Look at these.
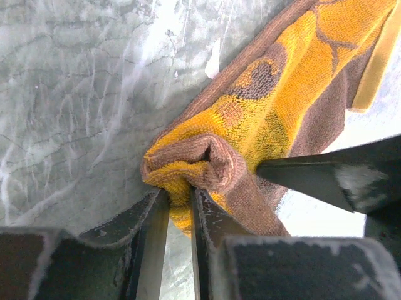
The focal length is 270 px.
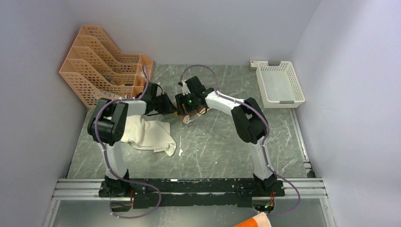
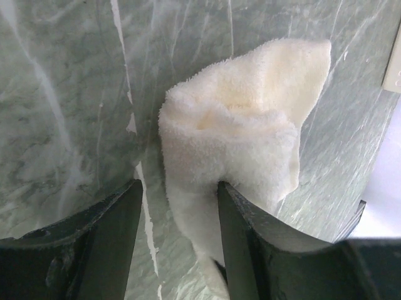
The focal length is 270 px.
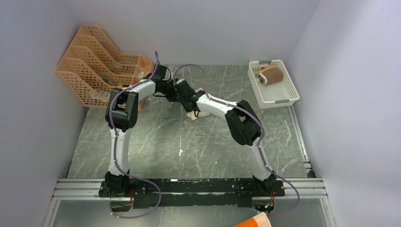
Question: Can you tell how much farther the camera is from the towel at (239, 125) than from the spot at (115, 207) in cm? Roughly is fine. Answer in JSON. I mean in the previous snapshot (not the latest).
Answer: {"result_cm": 3}

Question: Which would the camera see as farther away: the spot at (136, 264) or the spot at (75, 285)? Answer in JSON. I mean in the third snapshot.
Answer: {"result": "spot at (136, 264)"}

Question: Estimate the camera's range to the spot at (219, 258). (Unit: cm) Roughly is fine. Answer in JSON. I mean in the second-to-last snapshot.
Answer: {"result_cm": 16}

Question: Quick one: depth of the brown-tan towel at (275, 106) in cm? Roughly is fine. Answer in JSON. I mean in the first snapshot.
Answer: {"result_cm": 17}

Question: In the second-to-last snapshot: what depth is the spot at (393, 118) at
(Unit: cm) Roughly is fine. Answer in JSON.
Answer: {"result_cm": 62}

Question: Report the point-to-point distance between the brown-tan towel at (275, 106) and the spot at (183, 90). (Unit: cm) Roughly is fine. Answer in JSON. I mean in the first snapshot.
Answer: {"result_cm": 6}

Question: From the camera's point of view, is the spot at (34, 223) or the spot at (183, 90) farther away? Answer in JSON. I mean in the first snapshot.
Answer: {"result": "spot at (183, 90)"}

